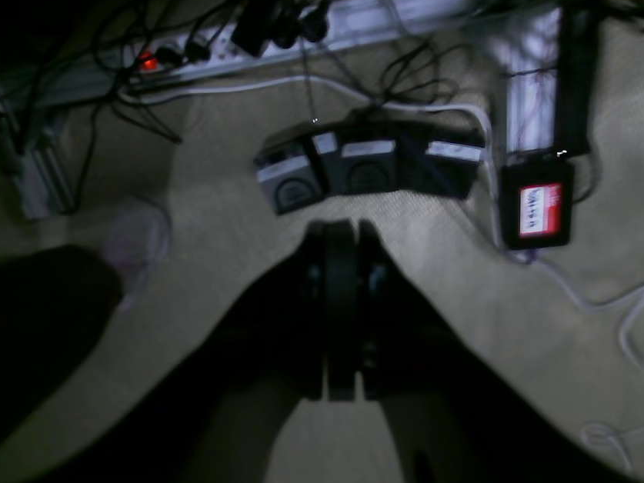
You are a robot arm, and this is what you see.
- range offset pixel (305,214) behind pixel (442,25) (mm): 195
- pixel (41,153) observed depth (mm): 719
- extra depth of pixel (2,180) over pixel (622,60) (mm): 166
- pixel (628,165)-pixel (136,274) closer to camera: pixel (628,165)
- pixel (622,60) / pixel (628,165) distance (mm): 166
